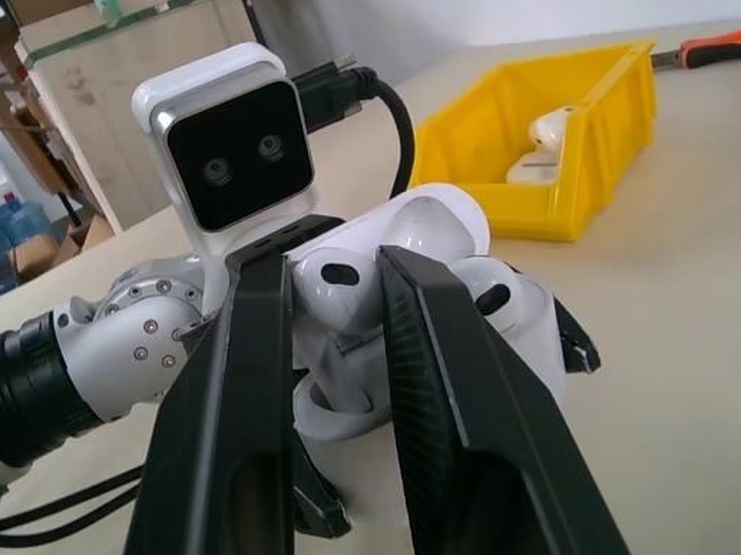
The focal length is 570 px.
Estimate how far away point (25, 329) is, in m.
0.239
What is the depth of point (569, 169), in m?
0.332
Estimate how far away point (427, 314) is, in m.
0.073
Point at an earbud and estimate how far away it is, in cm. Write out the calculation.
Position in the image: (493, 284)
Opposite edges: (473, 257), (519, 321)
Apparent size = sqrt((519 - 473)^2 + (321 - 257)^2) = 79 px
Physical size: about 1.4 cm
Distance from the camera = focal length * physical size / apparent size = 570 * 1.4 / 79 = 10.1 cm
